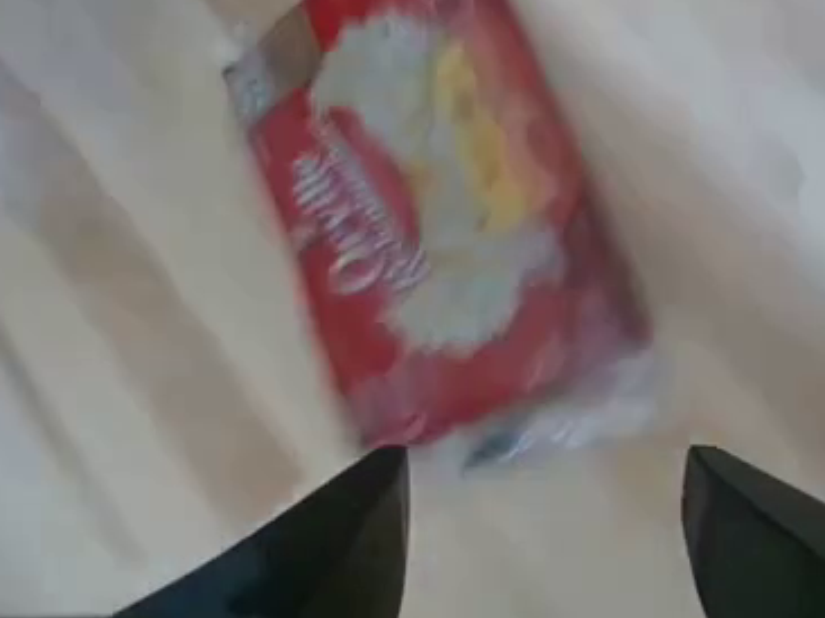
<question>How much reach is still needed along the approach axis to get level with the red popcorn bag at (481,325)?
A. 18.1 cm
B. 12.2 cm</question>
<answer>B</answer>
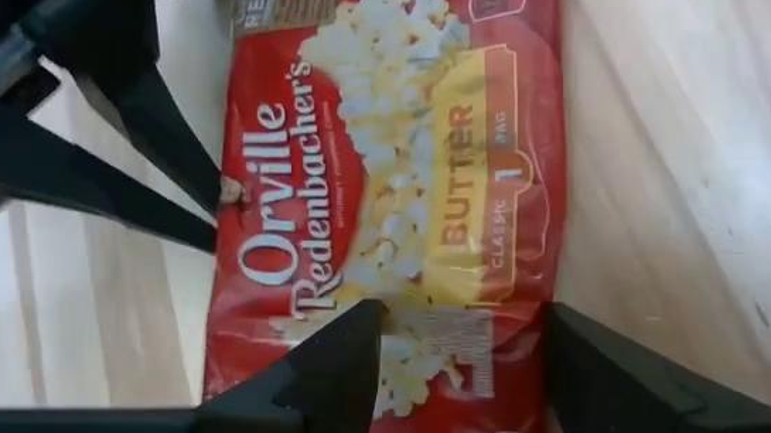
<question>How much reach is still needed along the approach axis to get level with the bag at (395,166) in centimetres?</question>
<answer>1.2 cm</answer>
